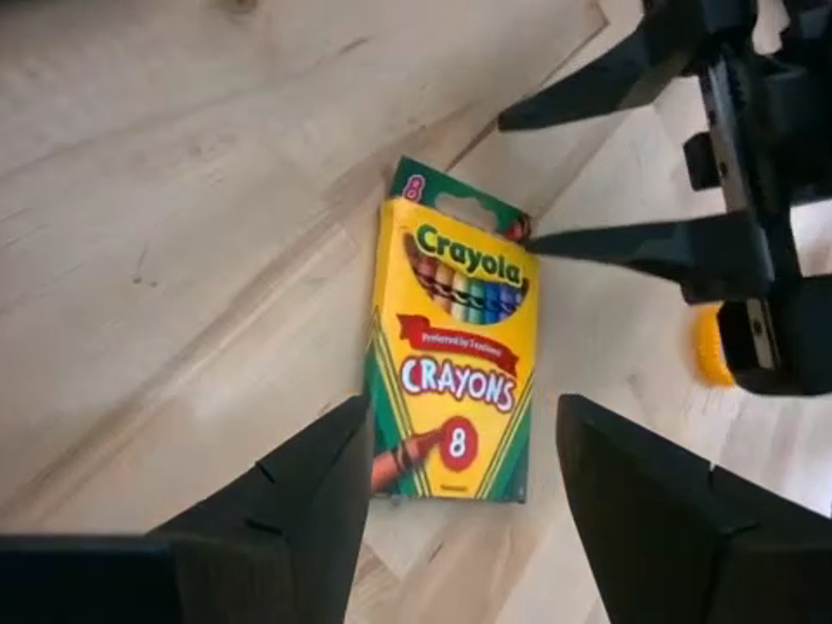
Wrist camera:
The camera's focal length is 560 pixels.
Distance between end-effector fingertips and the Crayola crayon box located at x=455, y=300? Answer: approximately 9cm
